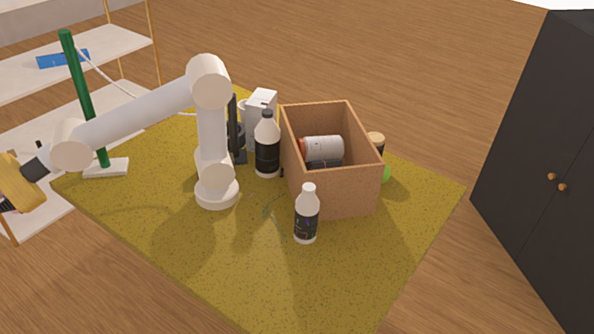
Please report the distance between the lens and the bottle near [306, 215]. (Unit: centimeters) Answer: 97.7 cm
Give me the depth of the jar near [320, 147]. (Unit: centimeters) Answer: 118.5 cm
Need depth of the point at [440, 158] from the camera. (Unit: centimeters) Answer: 242.3 cm
